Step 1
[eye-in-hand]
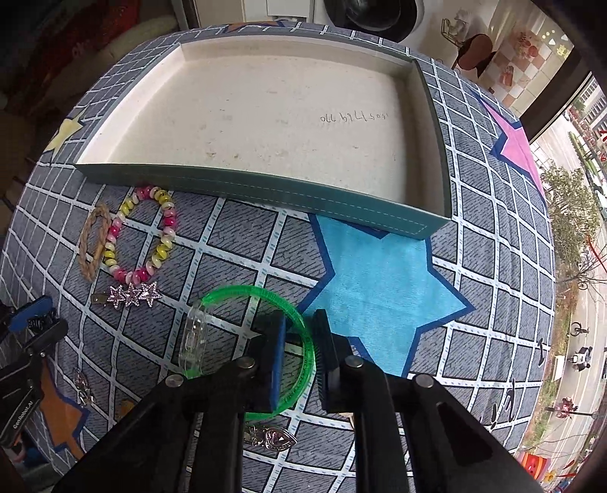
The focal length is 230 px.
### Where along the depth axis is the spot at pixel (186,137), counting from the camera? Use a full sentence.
By my estimate, the spot at pixel (186,137) is 157 mm from the camera.

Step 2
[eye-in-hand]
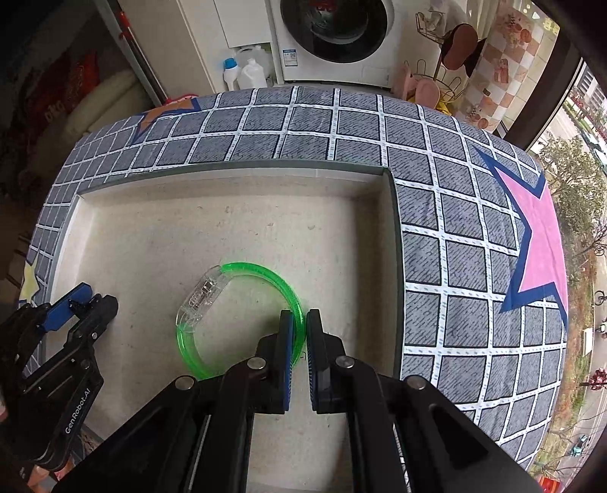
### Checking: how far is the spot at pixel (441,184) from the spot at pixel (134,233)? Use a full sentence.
The 3D distance between the spot at pixel (441,184) and the spot at pixel (134,233) comes to 255 mm.

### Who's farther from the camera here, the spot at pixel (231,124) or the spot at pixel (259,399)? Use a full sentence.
In this photo, of the spot at pixel (231,124) and the spot at pixel (259,399), the more distant one is the spot at pixel (231,124).

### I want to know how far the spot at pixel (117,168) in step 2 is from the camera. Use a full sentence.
The z-distance from the camera to the spot at pixel (117,168) in step 2 is 200 mm.

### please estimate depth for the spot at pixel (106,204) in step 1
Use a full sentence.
The distance between the camera and the spot at pixel (106,204) in step 1 comes out to 145 mm.

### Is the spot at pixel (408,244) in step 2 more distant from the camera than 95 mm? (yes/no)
Yes.

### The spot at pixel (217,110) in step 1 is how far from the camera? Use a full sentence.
In camera coordinates, the spot at pixel (217,110) in step 1 has a depth of 164 mm.

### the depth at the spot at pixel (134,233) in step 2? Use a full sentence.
The range from the camera to the spot at pixel (134,233) in step 2 is 163 mm.

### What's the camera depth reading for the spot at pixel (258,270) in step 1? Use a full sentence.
The camera sees the spot at pixel (258,270) in step 1 at a depth of 135 mm.

